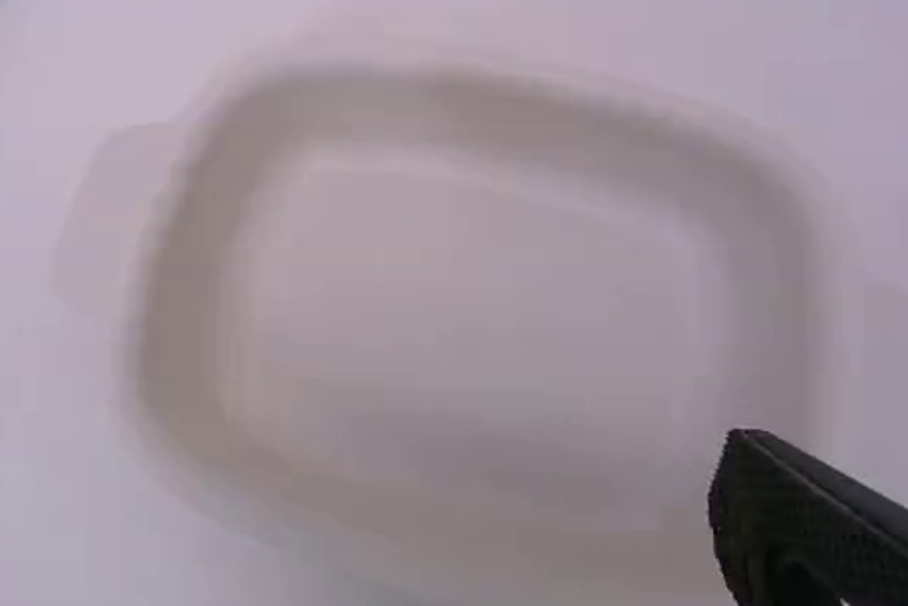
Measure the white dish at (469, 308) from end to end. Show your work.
Actual size ≈ 18.3 cm
Opposite edges: (154, 257), (823, 415)
Size in the image = √((823 - 154)² + (415 - 257)²) = 687 px
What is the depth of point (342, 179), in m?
0.267
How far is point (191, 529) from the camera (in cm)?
23.8
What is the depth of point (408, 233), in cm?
25.8
